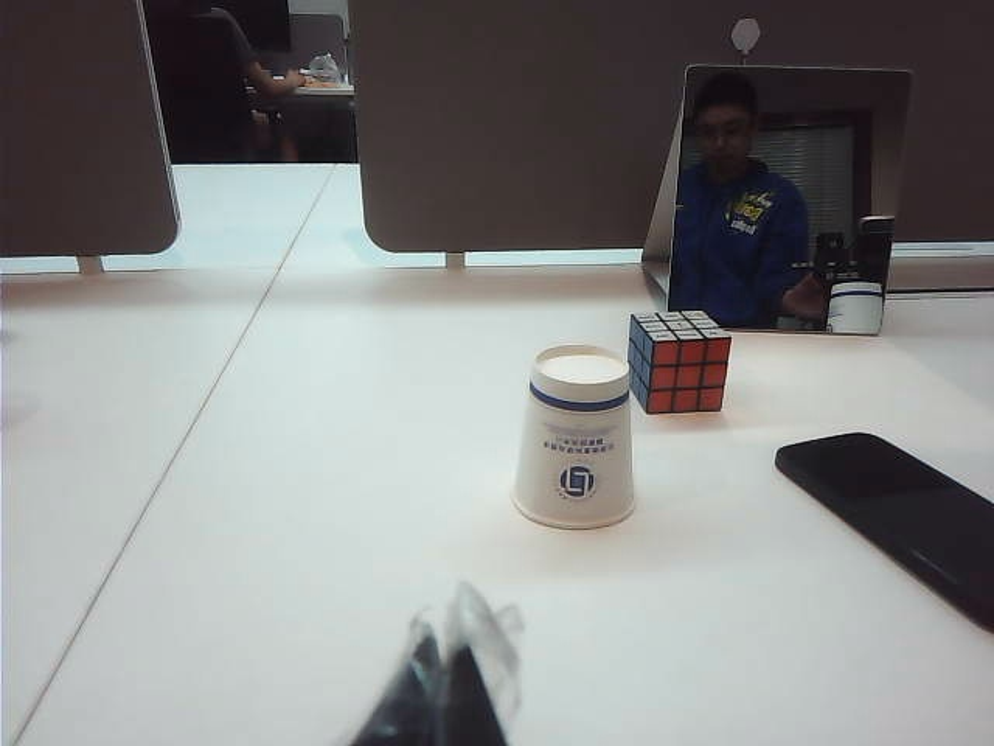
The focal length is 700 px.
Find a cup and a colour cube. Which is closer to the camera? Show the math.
Cup: at (575, 462), depth ≈ 36.8 cm
Colour cube: at (677, 350), depth ≈ 48.5 cm
Comparison: 36.8 < 48.5
Answer: cup
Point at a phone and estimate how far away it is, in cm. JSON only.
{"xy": [934, 524], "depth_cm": 37.8}
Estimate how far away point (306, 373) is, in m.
0.55
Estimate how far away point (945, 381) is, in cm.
56.3
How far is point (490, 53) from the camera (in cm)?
71.8
